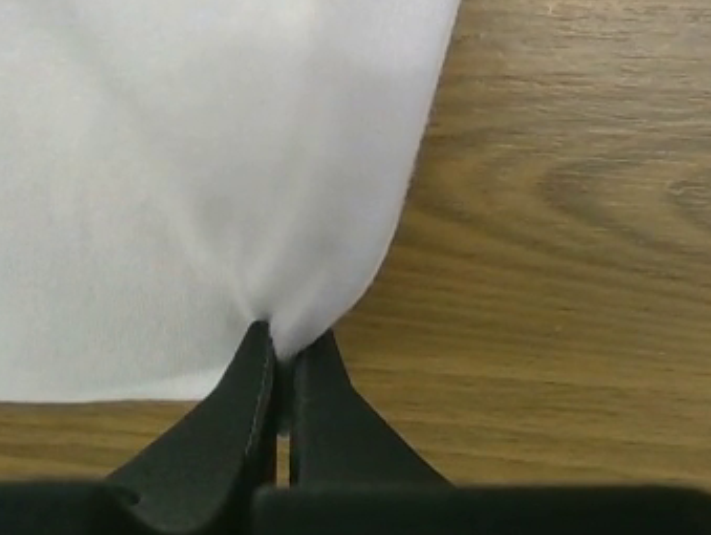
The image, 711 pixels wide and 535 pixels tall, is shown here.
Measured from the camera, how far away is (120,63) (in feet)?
0.37

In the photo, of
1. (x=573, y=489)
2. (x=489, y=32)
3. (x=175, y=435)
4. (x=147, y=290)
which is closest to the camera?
(x=573, y=489)

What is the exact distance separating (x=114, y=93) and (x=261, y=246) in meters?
0.03

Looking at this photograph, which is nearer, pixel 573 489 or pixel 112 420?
pixel 573 489

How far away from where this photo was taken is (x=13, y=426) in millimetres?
168

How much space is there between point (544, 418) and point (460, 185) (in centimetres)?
5.6

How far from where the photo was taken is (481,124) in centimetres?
12.5

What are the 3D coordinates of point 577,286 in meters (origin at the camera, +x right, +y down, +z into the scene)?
(0.038, 0.003, 0.144)

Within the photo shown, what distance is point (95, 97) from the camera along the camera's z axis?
11.7 cm

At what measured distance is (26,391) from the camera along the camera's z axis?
0.501 ft

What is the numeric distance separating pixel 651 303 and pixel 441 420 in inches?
1.81

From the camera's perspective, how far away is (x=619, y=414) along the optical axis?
0.16m

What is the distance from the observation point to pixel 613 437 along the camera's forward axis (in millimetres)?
166

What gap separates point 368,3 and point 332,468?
59 mm

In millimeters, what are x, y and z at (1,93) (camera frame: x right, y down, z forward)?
(-51, -25, 116)

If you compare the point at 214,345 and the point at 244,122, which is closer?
the point at 244,122

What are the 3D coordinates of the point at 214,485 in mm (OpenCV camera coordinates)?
(-13, 21, 79)

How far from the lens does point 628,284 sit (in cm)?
14.3

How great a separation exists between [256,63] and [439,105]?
0.03 metres

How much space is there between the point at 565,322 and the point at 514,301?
11 millimetres

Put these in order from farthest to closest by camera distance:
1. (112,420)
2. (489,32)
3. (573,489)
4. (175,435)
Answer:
1. (112,420)
2. (489,32)
3. (175,435)
4. (573,489)

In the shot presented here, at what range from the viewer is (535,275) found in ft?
0.47

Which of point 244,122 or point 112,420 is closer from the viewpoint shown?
point 244,122
